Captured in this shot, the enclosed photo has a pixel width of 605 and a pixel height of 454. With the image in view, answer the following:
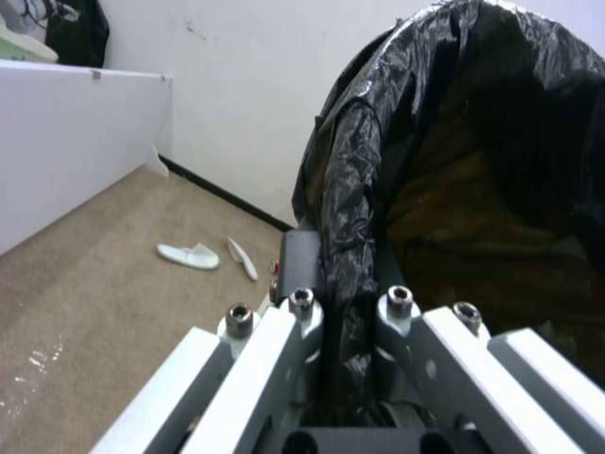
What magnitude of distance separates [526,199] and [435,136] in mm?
70

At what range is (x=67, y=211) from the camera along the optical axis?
1.102 metres

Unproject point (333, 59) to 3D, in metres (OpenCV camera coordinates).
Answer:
(0.195, -0.767, 1.891)

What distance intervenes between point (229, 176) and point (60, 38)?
103.6cm

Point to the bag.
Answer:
[353, 207]

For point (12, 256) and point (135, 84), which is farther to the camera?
point (135, 84)

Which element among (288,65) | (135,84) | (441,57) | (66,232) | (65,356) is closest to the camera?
(441,57)

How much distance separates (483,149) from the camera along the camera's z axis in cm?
18.6

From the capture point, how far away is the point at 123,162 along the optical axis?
1.452m

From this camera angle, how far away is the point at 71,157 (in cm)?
101.5

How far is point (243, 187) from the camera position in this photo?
6.617 feet

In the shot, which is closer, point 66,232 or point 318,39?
point 66,232

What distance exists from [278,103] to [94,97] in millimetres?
1076

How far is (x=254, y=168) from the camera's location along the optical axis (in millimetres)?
1997

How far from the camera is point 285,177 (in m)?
2.041

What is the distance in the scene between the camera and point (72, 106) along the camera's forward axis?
3.033 ft

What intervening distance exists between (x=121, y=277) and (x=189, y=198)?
0.768 m

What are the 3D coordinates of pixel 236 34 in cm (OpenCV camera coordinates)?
(-38.5, -83.7, 179.2)
